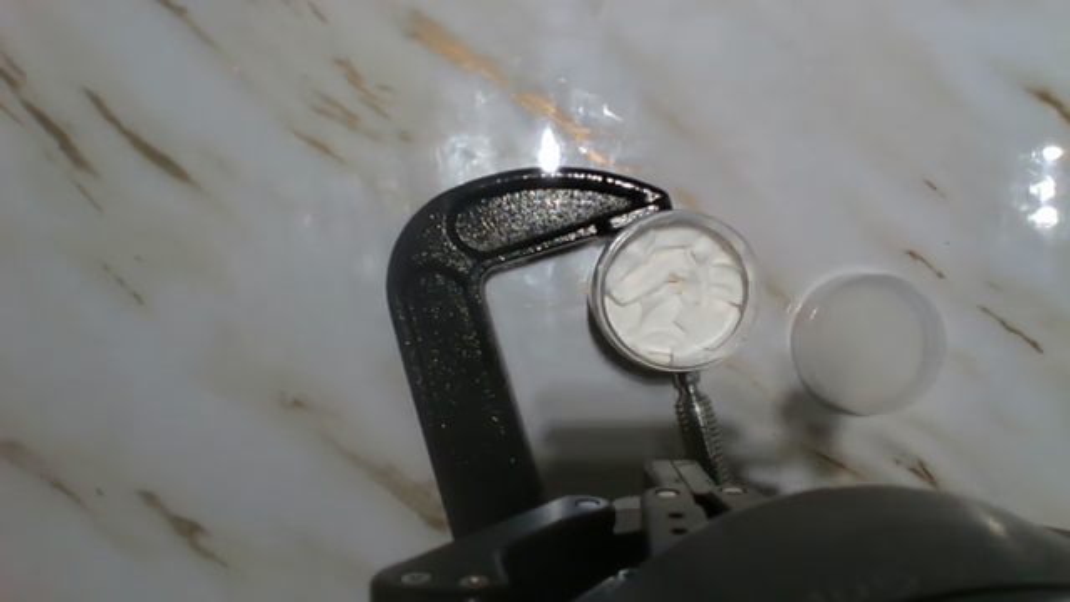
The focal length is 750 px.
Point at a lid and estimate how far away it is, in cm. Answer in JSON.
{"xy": [863, 341], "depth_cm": 36.2}
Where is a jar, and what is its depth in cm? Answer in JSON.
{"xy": [672, 288], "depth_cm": 30.8}
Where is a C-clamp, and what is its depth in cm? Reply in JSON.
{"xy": [452, 368], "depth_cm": 35.3}
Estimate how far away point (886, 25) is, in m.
0.358
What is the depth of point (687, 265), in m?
0.307
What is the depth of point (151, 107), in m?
0.363
